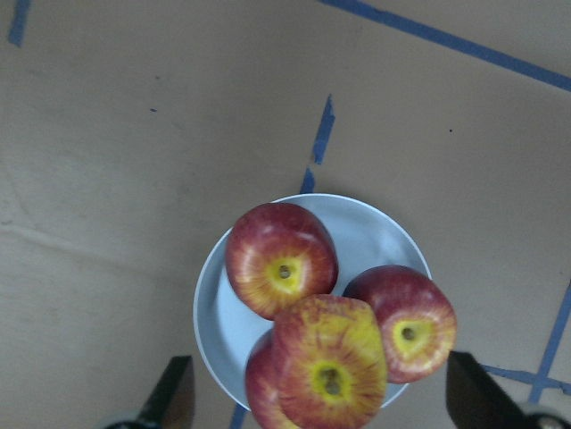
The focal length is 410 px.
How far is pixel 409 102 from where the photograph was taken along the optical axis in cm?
31.2

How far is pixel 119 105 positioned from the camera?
30.2cm

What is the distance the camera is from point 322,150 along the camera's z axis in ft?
1.03

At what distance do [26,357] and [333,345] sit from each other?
0.833 feet

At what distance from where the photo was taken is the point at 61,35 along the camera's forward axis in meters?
0.29

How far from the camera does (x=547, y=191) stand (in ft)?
1.06

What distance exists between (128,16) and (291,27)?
117 millimetres

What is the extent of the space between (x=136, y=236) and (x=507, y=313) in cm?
30.0

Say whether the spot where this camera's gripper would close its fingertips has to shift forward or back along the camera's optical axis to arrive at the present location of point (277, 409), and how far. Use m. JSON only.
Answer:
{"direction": "forward", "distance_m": 0.103}

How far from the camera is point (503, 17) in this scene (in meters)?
0.31

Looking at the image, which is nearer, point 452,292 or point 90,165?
point 90,165

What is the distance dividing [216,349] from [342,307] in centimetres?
13.2

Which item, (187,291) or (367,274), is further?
(187,291)

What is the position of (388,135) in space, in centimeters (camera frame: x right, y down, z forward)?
(7.7, -6.1, 31.4)

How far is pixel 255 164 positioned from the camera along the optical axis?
12.27 inches

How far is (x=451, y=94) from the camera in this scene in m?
0.31

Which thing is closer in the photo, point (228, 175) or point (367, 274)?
point (367, 274)

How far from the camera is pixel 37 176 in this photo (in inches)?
12.00

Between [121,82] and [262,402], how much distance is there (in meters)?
0.24

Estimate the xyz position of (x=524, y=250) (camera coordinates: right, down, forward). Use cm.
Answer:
(18.9, 2.8, 32.9)

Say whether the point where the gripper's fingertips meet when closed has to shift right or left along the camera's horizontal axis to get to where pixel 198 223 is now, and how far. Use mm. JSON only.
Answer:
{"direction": "left", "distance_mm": 79}

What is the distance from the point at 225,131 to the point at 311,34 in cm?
9.5

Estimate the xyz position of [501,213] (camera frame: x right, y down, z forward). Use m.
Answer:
(0.169, -0.002, 0.325)

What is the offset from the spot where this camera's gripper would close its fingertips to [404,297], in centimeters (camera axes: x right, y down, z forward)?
(6.3, -0.6, 10.3)

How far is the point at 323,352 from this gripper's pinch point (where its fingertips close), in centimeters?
5.2
